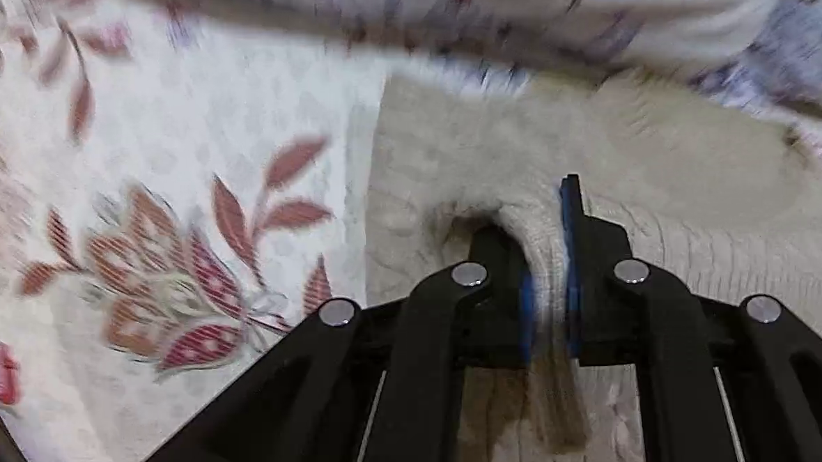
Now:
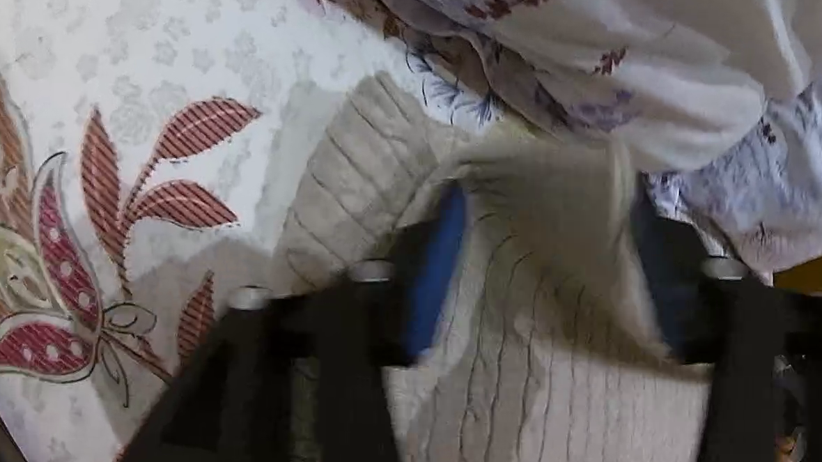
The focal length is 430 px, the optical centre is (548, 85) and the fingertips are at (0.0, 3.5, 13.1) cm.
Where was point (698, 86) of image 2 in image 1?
out of view
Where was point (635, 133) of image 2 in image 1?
[652, 42]
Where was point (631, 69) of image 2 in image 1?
out of view
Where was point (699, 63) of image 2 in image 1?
out of view
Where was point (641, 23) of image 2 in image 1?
out of view
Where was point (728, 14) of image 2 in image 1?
out of view
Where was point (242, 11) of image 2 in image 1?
[297, 80]
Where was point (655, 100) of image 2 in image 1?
[644, 7]
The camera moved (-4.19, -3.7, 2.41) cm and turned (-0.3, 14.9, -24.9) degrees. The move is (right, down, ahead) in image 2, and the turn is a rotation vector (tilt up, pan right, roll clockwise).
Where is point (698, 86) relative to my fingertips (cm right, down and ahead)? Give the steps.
In image 1: out of view, so can't triangulate
Depth ≈ 19.9 cm
Right of the camera ≈ 7.2 cm
Down from the camera ≈ 0.1 cm
Offset = (right, down, depth) − fingertips = (7.2, 0.1, 19.9) − (0.0, 3.5, 13.1) = (7.2, -3.4, 6.8) cm
Between the fingers? no
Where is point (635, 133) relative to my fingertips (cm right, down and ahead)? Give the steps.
In image 1: (652, 42)
Lens distortion: small
Without the rotation = (652, 42) rotated by (0.3, -14.9, 24.9) degrees = (550, 64)
Disparity in x = 550 − 635 = -85 px
Pixels from centre = 550 − 548 = 2 px
Depth = (focal length × move right − pixels from centre × move ahead) / disparity = (430 × (-4.19) − 2 × 2.41) / (-85) = (-1801.7 − 4.82) / (-85) = -1806.52 / (-85) = 21.3 cm
Right of the camera = (x − centre x) × depth / focal length = (635 − 548) × 21.3 / 430 = 4.3 cm
Down from the camera = (y − centre y) × depth / focal length = (133 − 85) × 21.3 / 430 = 2.4 cm
Offset = (right, down, depth) − fingertips = (4.3, 2.4, 21.3) − (0.0, 3.5, 13.1) = (4.3, -1.1, 8.2) cm
Between the fingers? no
